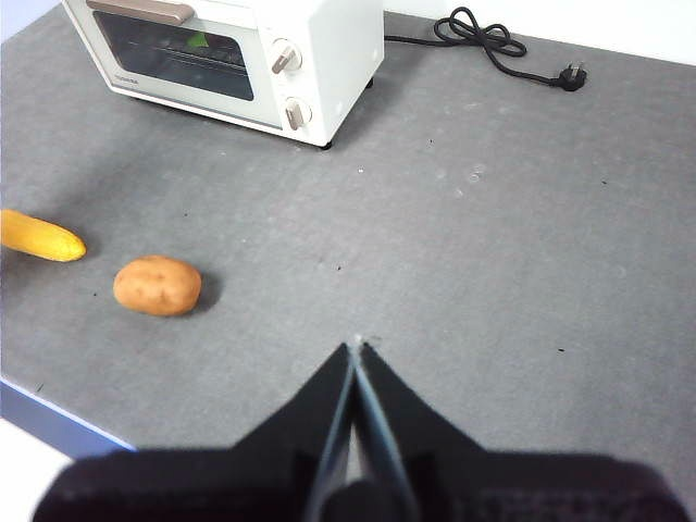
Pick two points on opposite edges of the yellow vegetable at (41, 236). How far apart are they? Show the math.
Real size: about 4.0 cm
Endpoints: (35, 255), (46, 222)
Size in the image = sqrt((46 - 35)^2 + (255 - 222)^2) = 35 px
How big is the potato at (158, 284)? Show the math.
Real size: about 8.8 cm
Endpoints: (116, 275), (198, 294)
Size in the image = sqrt((198 - 116)^2 + (294 - 275)^2) = 84 px
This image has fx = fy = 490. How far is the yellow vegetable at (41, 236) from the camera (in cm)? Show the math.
Distance = focal length * real size / size in the image = 490 * 4.0 / 35 = 56.0 cm
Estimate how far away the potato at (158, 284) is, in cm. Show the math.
Distance = focal length * real size / size in the image = 490 * 8.8 / 84 = 51.3 cm
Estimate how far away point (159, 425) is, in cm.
47.3
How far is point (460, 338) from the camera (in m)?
0.508
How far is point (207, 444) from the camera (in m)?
0.461
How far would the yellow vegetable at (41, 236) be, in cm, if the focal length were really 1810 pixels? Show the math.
Distance = focal length * real size / size in the image = 1810 * 4.0 / 35 = 206.9 cm
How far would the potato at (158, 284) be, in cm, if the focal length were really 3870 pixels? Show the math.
Distance = focal length * real size / size in the image = 3870 * 8.8 / 84 = 405.4 cm
